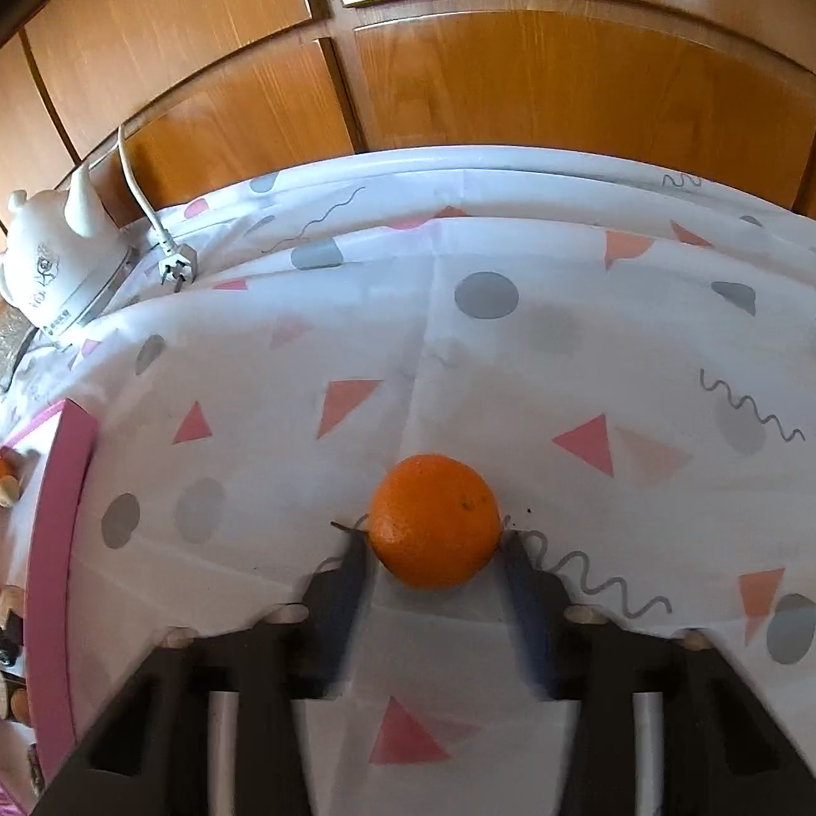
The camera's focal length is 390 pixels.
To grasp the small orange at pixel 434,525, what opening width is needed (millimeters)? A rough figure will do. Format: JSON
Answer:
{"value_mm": 38}
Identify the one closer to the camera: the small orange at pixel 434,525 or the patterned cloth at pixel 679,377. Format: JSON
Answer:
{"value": "small orange"}
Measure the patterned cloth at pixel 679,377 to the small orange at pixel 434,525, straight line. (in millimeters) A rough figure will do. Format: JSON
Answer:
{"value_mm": 126}
